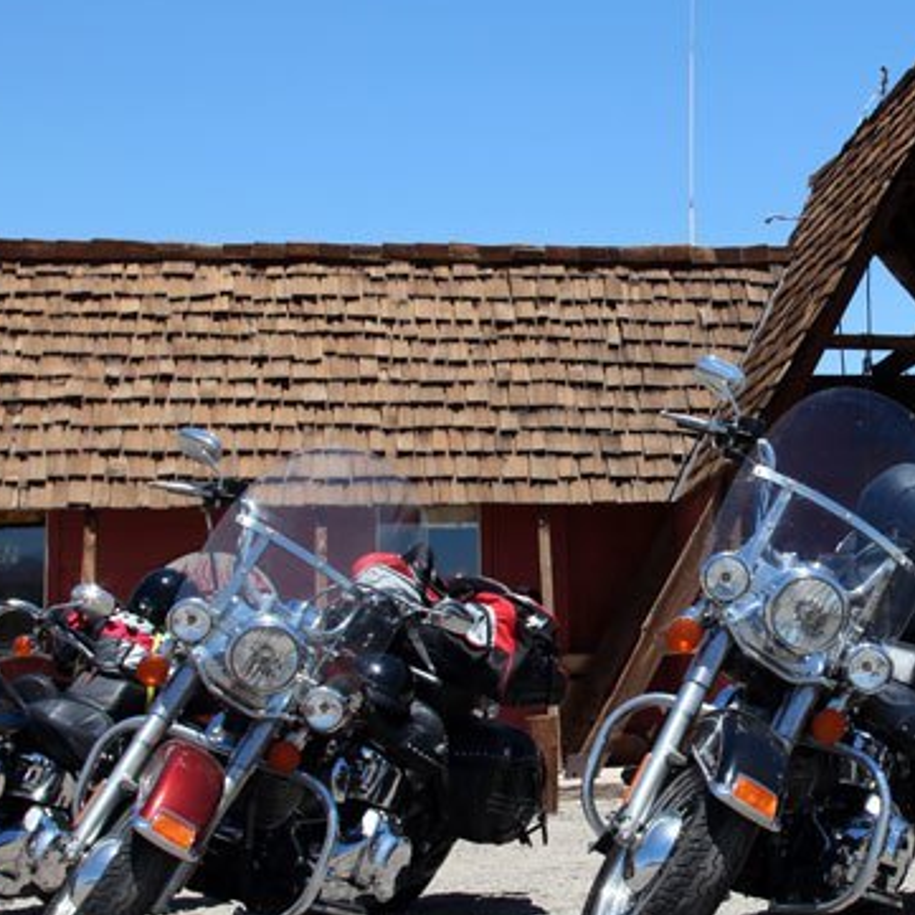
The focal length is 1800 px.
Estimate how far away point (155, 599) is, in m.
6.859
